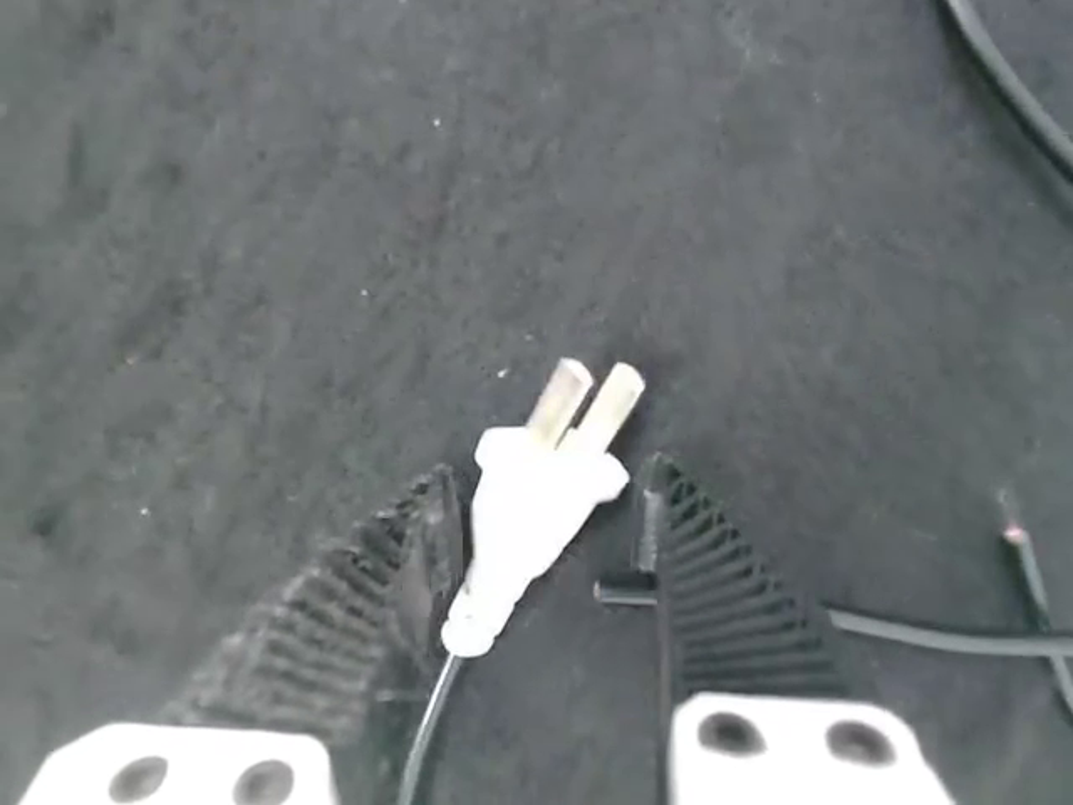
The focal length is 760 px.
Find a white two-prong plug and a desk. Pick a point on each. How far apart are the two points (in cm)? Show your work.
White two-prong plug: at (528, 503), depth ≈ 11.3 cm
Desk: at (202, 202), depth ≈ 11.1 cm
Gap across the image ≈ 6.5 cm
Depth gap = 11.3 - 11.1 = 0.2 cm
Distance = √(gap across the image² + depth gap²) = √(6.5² + 0.2²) = 6.5 cm
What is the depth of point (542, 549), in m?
0.116
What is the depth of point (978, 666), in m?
0.136
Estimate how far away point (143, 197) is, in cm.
11.0
